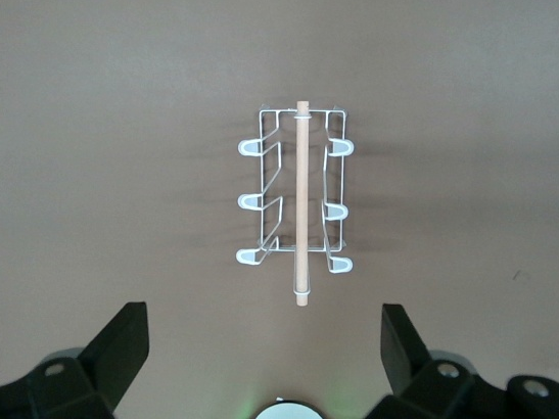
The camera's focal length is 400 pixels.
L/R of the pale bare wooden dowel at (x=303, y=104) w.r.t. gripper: Right.
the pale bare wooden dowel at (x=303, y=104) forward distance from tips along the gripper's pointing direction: 293 mm.
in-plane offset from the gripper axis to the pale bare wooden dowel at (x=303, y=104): Right 25 mm, then up 119 mm.
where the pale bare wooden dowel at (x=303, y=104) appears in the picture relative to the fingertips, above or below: Above.
